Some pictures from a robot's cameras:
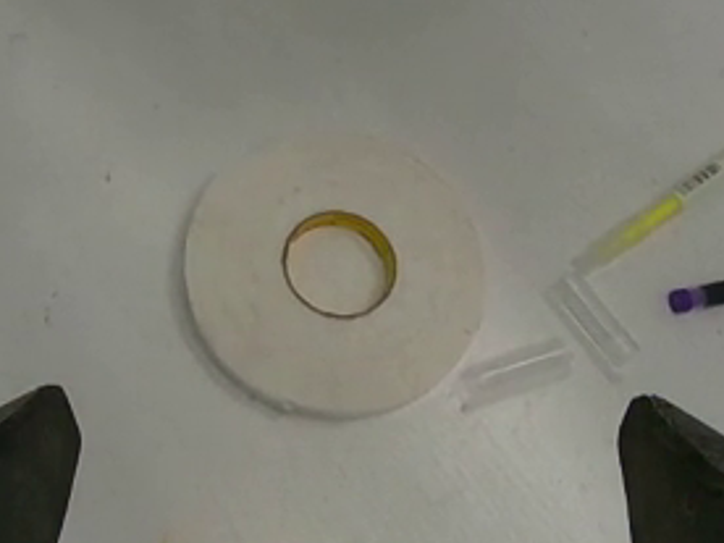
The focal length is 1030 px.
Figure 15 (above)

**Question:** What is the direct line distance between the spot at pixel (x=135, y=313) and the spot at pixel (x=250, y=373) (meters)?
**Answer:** 0.045

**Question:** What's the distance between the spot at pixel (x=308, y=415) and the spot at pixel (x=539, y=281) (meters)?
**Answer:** 0.106

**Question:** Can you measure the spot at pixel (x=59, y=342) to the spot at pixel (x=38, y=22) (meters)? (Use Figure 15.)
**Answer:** 0.128

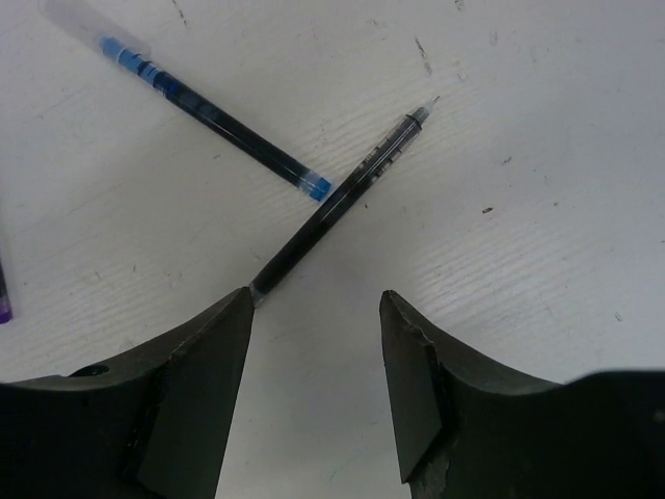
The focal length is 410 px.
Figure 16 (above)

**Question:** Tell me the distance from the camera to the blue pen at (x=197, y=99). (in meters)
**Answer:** 0.170

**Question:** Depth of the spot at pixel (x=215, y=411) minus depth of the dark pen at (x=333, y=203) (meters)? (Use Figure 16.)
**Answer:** -0.070

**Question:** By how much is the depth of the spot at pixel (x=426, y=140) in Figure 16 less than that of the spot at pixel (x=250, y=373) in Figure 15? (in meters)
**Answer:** 0.185

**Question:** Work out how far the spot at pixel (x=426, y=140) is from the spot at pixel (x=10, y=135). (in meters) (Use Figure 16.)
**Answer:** 0.188

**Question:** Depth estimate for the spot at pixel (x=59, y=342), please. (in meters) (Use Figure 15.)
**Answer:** 0.349

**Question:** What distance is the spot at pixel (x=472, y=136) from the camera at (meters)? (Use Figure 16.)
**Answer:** 0.169

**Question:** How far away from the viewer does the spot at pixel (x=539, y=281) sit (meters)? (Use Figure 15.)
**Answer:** 0.395

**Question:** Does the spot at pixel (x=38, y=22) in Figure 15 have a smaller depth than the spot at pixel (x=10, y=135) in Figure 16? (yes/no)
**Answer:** no

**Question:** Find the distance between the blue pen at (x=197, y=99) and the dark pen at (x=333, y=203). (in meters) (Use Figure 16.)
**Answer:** 0.072

